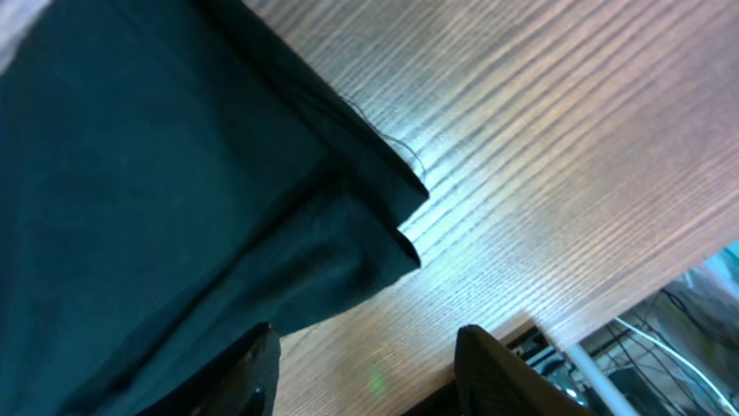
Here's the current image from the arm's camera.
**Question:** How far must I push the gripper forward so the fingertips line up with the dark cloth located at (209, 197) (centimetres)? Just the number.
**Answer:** 8.8

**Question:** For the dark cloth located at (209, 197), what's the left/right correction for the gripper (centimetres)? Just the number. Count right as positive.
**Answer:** -7.3

